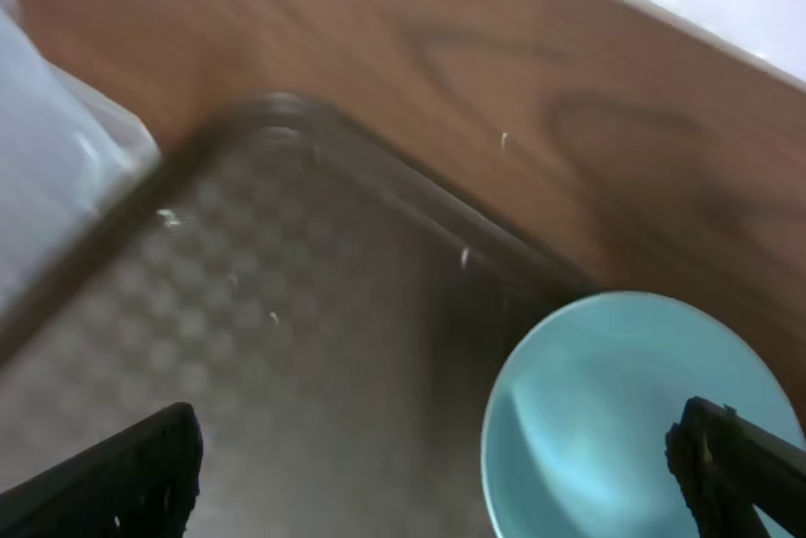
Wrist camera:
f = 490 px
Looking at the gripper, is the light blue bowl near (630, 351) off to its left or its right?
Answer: right
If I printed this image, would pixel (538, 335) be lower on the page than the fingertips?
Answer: nope
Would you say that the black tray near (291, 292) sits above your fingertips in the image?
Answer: yep
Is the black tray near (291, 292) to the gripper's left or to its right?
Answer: left
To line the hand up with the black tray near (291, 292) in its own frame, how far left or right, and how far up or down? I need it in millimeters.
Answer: 65 left, 34 down
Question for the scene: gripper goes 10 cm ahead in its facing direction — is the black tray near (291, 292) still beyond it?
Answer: yep
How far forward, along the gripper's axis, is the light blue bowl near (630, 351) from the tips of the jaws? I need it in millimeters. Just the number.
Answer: 102
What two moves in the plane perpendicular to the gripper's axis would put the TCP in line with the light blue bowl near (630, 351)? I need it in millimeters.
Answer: 86 right, 48 down
